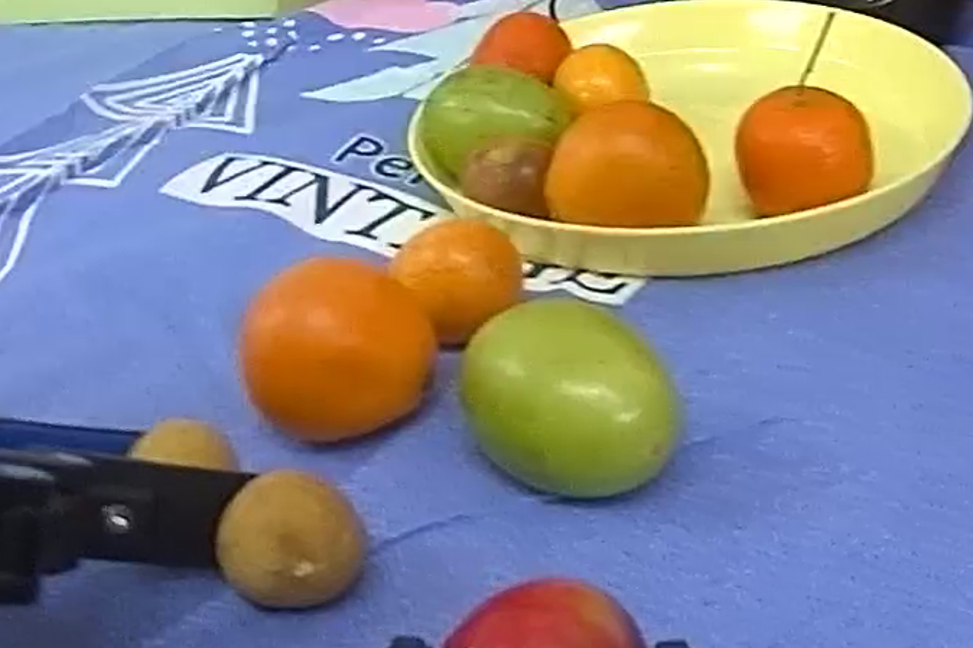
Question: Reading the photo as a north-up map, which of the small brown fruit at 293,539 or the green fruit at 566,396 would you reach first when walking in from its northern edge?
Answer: the green fruit

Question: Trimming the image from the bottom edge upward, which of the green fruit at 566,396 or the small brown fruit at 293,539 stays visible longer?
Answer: the green fruit

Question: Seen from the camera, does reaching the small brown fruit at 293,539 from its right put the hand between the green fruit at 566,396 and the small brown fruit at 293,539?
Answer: yes

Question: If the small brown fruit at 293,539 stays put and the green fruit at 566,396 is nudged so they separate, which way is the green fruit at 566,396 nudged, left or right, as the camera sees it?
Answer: right

